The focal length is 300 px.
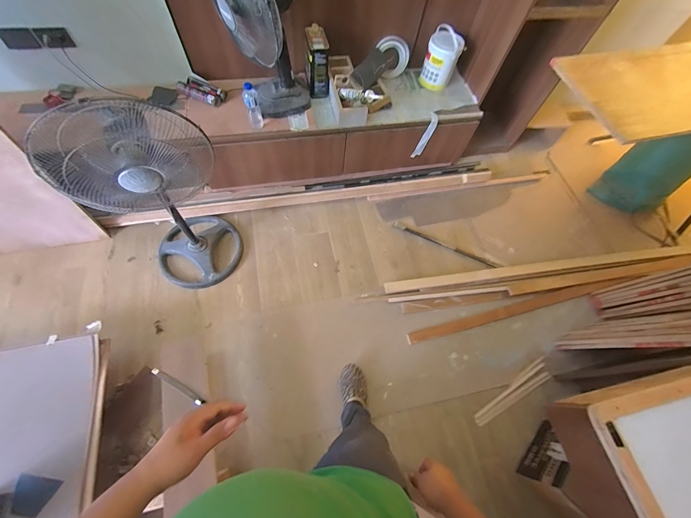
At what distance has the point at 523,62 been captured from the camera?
1.519m

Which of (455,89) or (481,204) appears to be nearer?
(455,89)

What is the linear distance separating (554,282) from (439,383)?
791mm

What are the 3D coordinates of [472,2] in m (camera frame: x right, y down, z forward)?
(0.594, -1.198, 1.390)

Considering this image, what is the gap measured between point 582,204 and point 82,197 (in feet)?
7.849

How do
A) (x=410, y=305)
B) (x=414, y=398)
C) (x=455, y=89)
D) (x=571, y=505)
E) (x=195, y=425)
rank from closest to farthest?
(x=195, y=425), (x=571, y=505), (x=414, y=398), (x=410, y=305), (x=455, y=89)

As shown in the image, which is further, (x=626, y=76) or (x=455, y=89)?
(x=455, y=89)

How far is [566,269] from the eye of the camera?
1550 millimetres

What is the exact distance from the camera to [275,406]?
125.1cm

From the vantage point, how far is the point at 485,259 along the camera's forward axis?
158.6 cm

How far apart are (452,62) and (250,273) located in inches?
56.49

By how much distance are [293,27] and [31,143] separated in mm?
1141

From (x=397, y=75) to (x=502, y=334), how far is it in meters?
1.422

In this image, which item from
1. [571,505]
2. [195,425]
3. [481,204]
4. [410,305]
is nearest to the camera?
[195,425]

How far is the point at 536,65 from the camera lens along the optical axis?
4.963ft

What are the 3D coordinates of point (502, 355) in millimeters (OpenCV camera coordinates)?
(731, 450, 1385)

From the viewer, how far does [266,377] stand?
130.3 cm

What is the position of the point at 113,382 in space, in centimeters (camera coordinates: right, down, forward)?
(-97.4, 51.8, 124.7)

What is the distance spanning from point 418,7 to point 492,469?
2039mm

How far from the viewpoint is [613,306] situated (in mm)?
1418

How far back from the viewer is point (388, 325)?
139.4 cm

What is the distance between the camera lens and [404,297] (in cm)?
145.3
